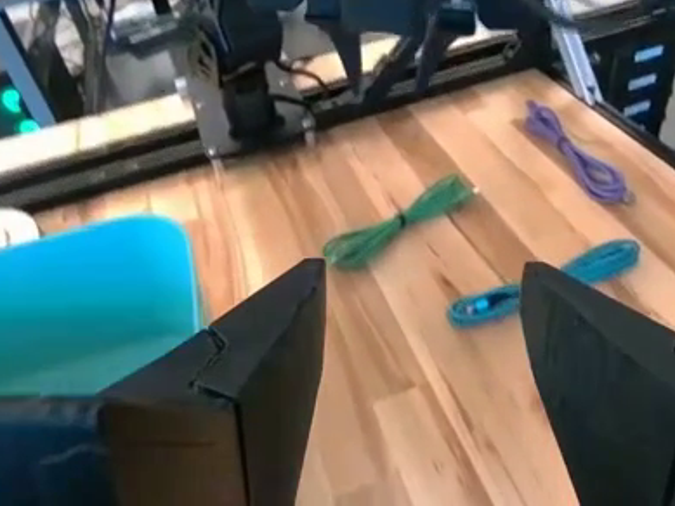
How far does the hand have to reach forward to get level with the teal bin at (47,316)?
25.2 centimetres.
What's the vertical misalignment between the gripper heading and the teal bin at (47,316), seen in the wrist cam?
Down 16.1 centimetres.
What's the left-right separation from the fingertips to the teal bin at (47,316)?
Left 24.8 centimetres.
